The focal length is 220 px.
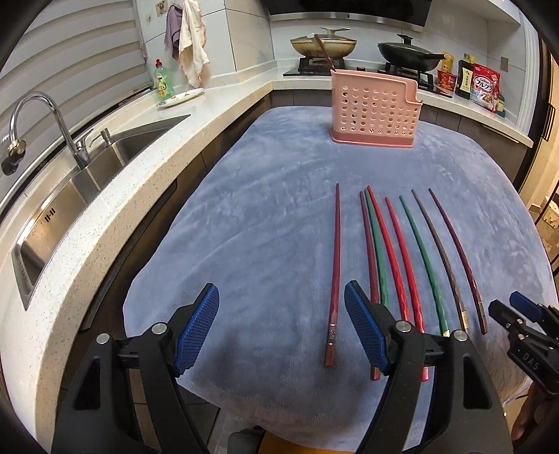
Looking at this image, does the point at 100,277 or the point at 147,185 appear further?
the point at 147,185

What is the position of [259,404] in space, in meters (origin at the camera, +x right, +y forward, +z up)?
(-0.018, 0.136, -0.152)

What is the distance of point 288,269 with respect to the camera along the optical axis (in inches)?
8.81

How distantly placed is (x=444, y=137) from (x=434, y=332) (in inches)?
21.23

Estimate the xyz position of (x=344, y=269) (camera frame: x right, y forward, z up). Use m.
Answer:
(0.068, 0.217, -0.045)

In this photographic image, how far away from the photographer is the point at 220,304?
20.3cm

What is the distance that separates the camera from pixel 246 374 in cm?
15.5

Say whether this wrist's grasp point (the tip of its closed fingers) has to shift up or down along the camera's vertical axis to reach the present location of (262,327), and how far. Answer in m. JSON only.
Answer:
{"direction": "down", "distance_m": 0.059}

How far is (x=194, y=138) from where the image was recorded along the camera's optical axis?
36.2 cm

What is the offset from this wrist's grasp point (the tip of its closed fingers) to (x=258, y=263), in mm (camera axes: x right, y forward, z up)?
(-24, 100, -6)

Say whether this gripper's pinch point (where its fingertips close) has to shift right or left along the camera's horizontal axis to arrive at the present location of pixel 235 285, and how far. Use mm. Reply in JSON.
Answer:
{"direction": "left", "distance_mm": 47}

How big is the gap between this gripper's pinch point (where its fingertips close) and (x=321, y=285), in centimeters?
9.1

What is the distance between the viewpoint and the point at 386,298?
18.4cm

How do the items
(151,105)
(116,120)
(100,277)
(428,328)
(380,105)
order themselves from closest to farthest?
(428,328) < (100,277) < (380,105) < (116,120) < (151,105)

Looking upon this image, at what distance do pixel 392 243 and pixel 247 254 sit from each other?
17.1 centimetres

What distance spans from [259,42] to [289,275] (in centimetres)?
118.2

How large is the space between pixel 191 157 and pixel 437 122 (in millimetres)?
899

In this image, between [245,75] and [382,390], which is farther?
[245,75]

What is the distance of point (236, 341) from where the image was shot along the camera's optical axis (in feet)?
0.58

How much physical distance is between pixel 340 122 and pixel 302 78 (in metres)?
0.50

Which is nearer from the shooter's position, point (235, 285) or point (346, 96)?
point (235, 285)

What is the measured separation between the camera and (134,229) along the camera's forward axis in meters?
0.26

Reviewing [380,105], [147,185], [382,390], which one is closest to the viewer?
[382,390]

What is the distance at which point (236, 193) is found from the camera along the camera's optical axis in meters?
0.31

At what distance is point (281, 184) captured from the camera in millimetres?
317

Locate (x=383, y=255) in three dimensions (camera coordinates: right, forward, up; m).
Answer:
(0.117, 0.222, -0.033)

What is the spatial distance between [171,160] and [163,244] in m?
0.15
